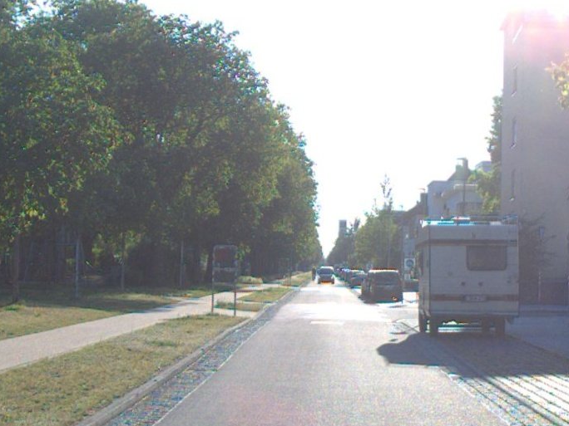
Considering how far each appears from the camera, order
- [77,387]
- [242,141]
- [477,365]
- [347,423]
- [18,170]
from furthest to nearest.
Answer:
[242,141]
[18,170]
[477,365]
[77,387]
[347,423]

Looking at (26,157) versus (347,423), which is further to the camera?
(26,157)

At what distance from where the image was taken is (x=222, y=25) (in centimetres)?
6586

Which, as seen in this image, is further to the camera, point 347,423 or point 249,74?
point 249,74

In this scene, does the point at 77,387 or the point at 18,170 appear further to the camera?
the point at 18,170

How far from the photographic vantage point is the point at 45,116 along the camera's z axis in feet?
120

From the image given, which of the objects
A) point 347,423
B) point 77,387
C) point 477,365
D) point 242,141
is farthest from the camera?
point 242,141

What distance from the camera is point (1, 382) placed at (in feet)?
55.8

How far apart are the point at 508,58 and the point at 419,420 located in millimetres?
63699

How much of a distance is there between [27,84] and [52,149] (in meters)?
1.71

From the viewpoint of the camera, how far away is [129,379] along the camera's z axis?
18.8m

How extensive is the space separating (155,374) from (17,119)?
1591cm

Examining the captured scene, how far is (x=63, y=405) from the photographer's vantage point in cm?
1531

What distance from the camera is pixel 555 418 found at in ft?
48.8

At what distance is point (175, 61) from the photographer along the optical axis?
6391 cm

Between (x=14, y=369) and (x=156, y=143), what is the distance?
43.0 m

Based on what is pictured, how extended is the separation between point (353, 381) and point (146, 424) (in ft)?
19.0

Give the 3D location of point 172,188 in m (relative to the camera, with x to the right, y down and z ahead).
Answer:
(-5.28, -1.09, 64.21)

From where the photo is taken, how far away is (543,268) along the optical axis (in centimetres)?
6841

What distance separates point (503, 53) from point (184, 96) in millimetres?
23818

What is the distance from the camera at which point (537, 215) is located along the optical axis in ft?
225

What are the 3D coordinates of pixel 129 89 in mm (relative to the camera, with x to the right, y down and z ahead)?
(-6946, -5314, 61071)

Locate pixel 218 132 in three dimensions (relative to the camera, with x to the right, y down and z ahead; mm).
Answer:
(-3226, -3770, 66363)
